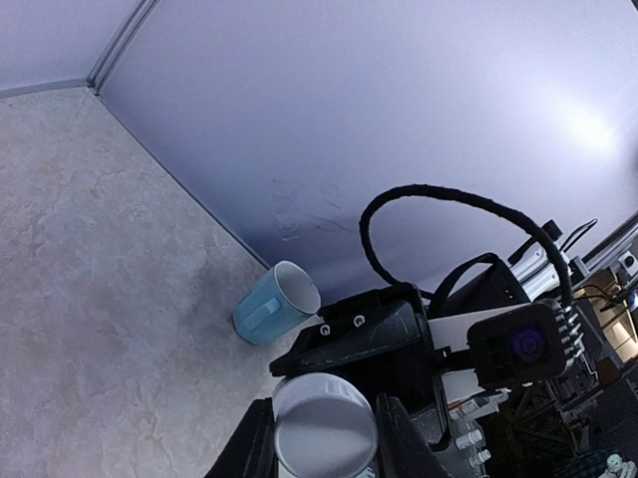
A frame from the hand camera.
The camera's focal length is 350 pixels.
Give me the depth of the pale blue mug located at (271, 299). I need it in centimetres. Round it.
43 centimetres
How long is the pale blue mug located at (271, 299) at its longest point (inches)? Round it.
5 inches
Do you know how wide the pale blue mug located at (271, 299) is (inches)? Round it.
3 inches
